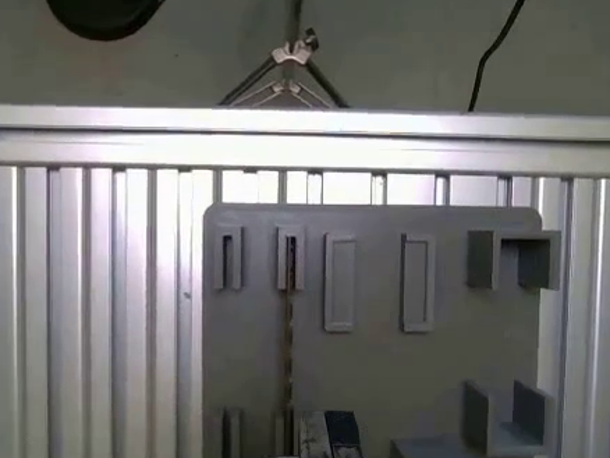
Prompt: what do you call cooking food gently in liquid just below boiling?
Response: simmering

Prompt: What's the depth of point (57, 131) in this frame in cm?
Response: 33.0 centimetres.

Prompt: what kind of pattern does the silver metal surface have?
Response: straight parallel grooves

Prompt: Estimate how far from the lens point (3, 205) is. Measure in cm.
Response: 32.4 centimetres.

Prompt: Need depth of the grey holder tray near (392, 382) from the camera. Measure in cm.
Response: 33.3 centimetres.

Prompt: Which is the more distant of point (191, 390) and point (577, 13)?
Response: Point (577, 13).

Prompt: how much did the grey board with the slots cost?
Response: i can't tell its price from a photo.

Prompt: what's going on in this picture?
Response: a grey board with raised slots and holders sits on a ridged silver metal surface, with a tripod-like stand and a dark cable behind it.

